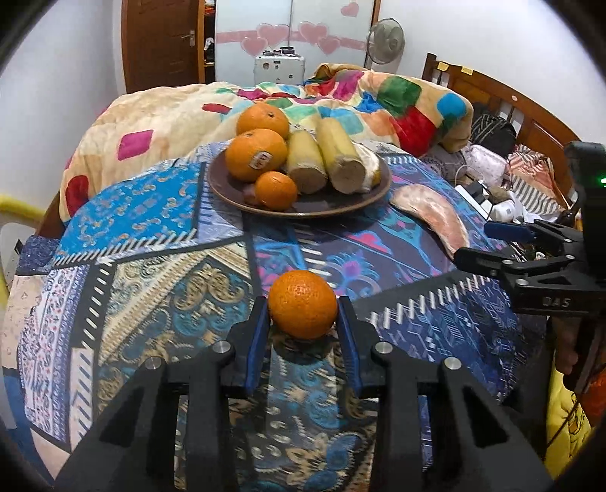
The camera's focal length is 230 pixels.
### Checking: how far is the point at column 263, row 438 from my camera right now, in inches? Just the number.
3.4

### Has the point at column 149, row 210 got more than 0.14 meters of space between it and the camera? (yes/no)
yes

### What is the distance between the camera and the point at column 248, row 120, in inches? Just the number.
9.3

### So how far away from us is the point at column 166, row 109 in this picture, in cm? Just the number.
50.9

